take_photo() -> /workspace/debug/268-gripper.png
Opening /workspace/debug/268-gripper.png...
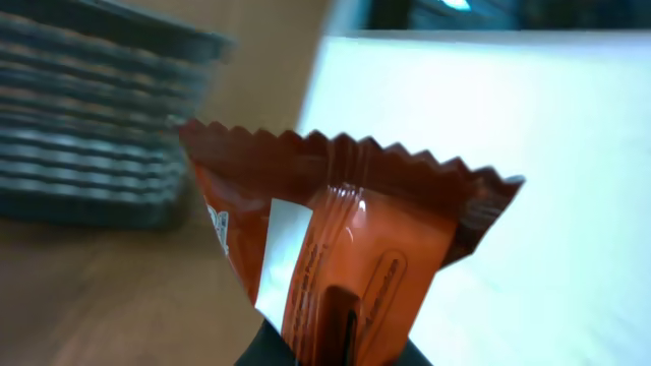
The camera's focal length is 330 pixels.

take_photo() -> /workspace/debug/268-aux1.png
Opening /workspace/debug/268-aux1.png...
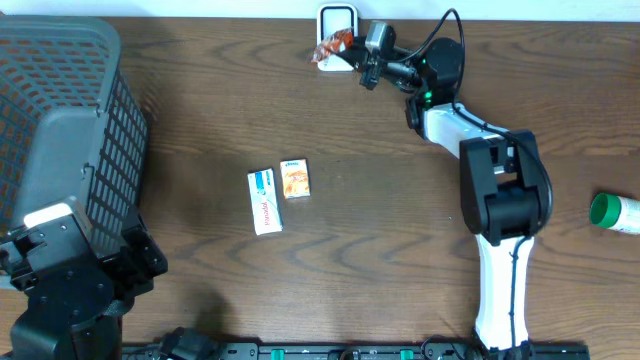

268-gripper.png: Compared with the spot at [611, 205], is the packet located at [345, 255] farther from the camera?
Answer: Nope
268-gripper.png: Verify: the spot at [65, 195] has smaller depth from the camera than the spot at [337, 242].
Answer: Nope
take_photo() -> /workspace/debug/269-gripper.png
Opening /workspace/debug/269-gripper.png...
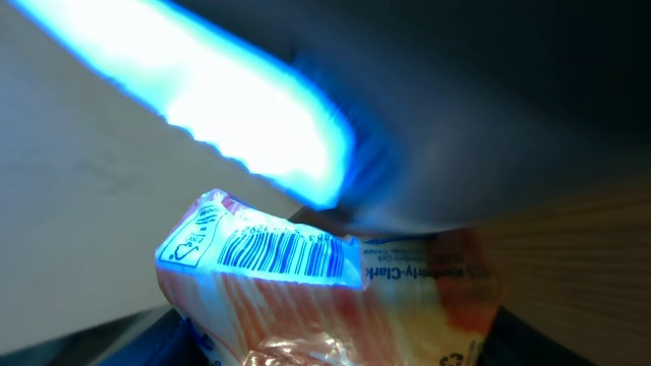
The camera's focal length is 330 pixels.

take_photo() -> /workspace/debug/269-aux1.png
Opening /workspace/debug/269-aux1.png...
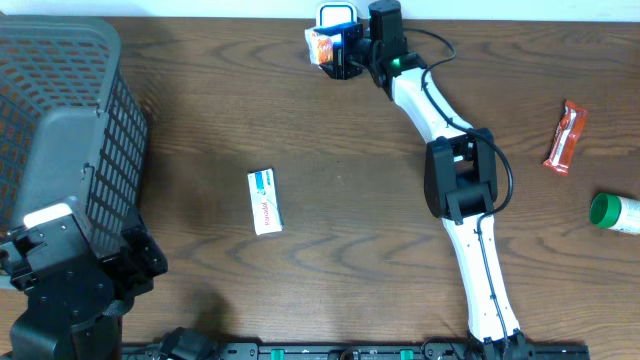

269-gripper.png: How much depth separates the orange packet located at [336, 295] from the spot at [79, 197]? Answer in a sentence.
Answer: The gap is 13 cm.
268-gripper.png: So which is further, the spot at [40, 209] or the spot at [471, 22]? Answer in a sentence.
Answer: The spot at [471, 22], it's more distant.
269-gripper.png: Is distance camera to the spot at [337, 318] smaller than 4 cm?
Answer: Nope
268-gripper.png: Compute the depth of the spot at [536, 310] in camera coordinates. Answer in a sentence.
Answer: That's 26 cm.
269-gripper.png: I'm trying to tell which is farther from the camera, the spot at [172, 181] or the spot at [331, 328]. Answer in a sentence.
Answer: The spot at [172, 181] is more distant.
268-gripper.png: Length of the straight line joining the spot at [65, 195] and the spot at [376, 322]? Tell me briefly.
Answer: 47 cm
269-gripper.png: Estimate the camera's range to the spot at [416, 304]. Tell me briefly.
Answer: Maybe 6 cm.
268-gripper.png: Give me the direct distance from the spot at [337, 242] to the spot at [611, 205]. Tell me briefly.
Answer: Roughly 27 cm.
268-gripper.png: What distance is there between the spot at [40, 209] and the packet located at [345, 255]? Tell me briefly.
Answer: Estimated: 49 cm.
